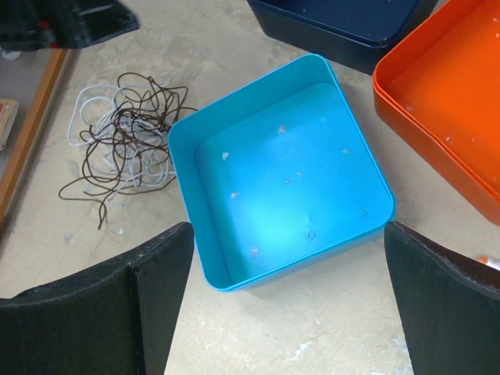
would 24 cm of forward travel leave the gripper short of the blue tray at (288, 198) Nope
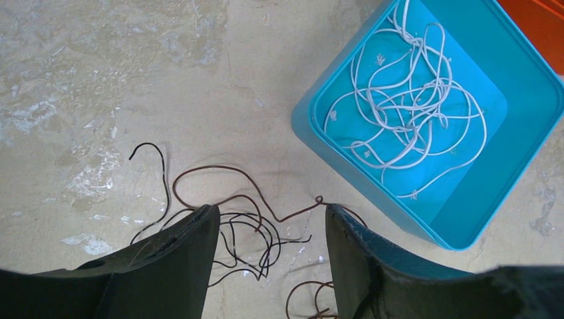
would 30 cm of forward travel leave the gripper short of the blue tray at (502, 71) Nope
